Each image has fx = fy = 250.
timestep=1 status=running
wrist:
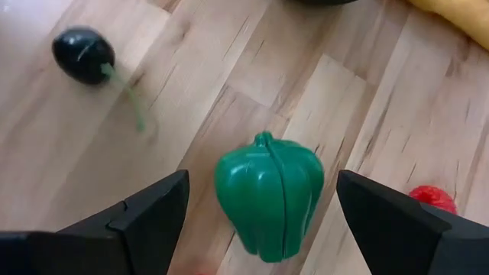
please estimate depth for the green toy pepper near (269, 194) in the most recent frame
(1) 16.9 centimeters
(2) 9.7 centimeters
2
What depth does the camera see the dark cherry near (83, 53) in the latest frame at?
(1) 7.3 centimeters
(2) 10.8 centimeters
2
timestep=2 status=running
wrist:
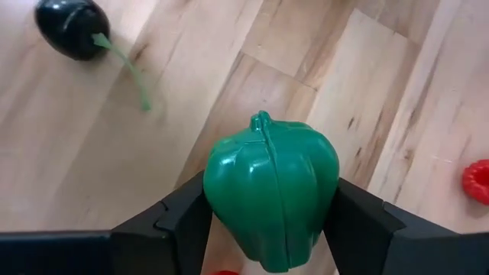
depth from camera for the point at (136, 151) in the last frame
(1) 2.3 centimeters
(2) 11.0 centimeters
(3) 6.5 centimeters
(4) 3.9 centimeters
2
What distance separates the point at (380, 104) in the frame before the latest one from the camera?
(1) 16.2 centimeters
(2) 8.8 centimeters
1
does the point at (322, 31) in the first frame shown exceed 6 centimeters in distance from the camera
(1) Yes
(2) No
1
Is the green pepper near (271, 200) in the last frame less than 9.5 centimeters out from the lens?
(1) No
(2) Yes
2
